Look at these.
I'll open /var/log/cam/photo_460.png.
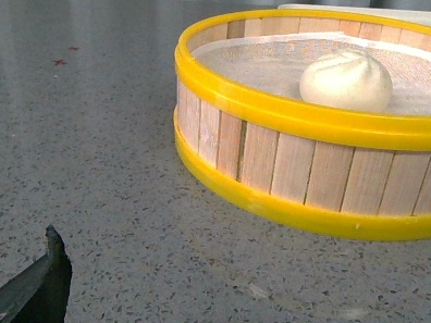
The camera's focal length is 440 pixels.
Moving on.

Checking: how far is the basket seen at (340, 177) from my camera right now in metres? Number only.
0.203
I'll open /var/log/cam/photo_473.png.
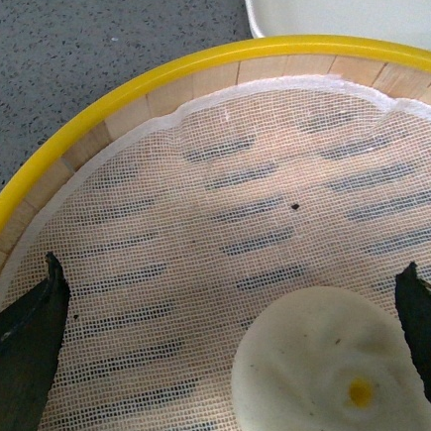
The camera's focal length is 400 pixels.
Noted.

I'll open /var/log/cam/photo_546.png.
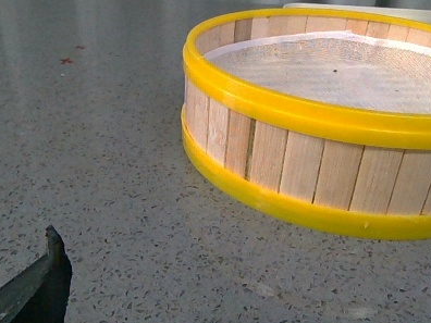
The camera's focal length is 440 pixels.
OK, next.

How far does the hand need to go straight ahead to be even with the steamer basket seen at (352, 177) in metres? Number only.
0.097
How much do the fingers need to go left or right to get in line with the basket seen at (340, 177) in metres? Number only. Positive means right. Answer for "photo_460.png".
0.053
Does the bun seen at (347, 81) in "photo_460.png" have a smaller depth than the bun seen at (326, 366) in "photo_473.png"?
no
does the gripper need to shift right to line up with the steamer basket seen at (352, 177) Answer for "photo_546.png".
yes
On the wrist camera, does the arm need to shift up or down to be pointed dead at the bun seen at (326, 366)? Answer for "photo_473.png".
down
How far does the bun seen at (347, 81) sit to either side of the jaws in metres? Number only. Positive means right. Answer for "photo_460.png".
0.076
